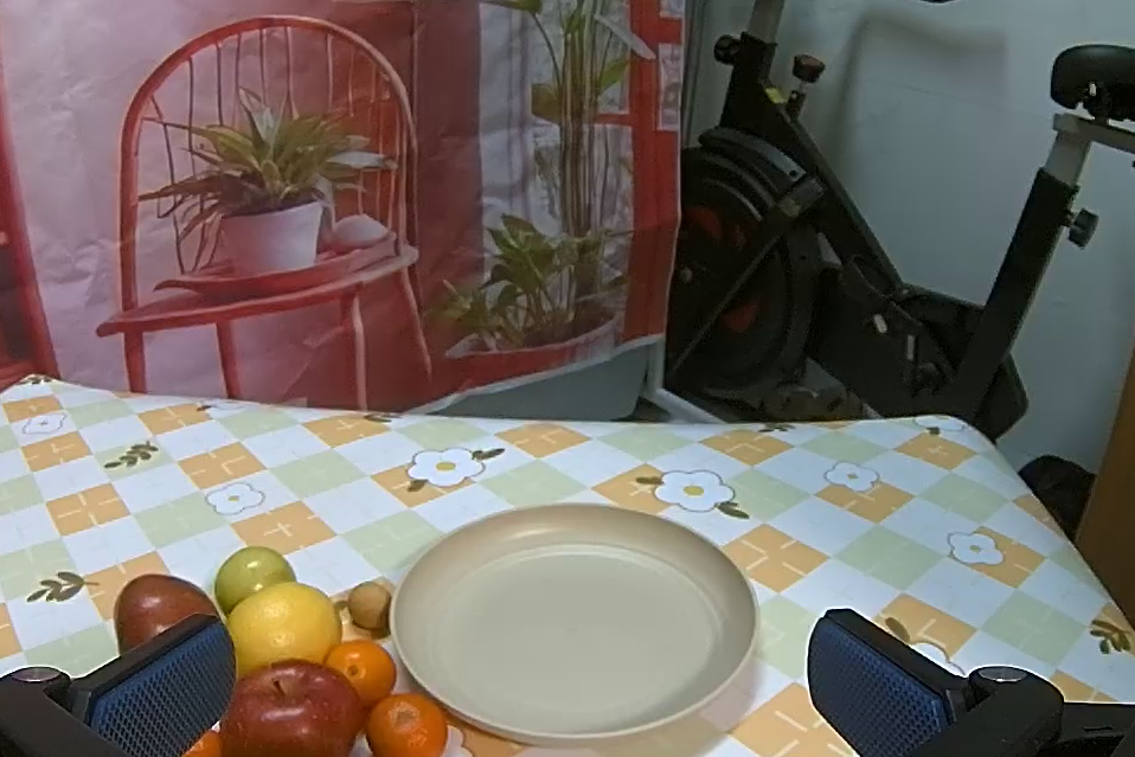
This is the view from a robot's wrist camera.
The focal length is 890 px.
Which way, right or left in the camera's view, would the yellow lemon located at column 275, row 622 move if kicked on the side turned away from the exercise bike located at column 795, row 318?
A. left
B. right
B. right
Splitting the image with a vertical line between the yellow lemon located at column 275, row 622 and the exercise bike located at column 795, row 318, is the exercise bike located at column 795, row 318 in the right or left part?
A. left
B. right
B. right
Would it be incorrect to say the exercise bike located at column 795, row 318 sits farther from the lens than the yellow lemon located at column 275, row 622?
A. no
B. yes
A. no
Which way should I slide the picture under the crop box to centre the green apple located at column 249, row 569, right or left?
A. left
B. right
B. right
